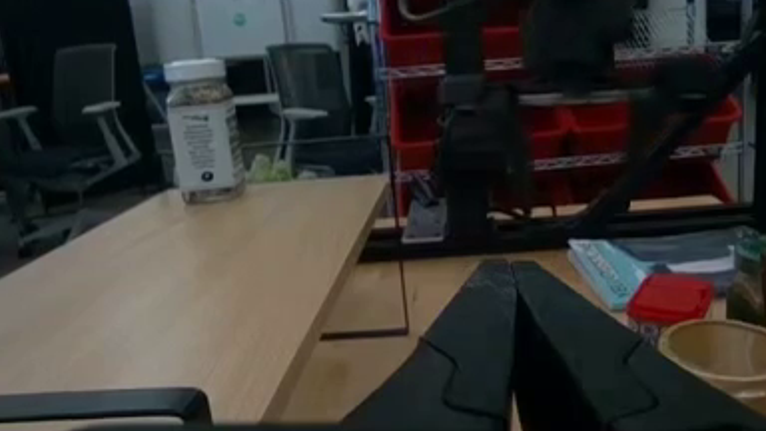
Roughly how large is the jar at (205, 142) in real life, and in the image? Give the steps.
Physical size ≈ 10.4 cm
Opposite edges: (193, 61), (215, 199)
Size in pixels = sqrt((215 - 193)^2 + (199 - 61)^2) = 140 px
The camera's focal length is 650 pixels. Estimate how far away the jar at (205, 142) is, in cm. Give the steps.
Distance from the camera = focal length * physical size / size in pixels = 650 * 10.4 / 140 = 48.3 cm
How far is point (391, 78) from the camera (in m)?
2.115
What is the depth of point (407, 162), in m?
2.142
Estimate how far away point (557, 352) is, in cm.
7.6
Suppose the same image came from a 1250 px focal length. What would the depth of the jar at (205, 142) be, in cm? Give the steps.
Distance from the camera = focal length * physical size / size in pixels = 1250 * 10.4 / 140 = 92.9 cm
